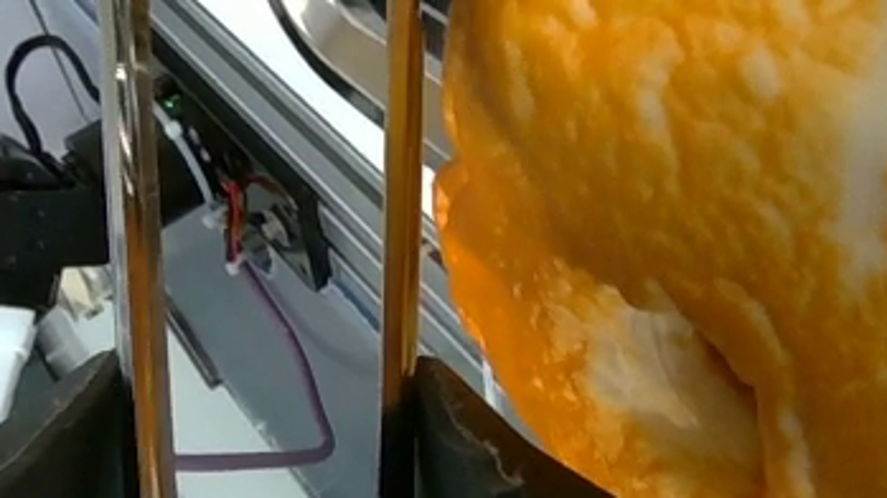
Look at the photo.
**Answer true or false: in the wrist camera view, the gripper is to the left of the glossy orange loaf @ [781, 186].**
true

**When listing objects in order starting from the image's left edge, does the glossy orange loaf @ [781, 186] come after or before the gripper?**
after

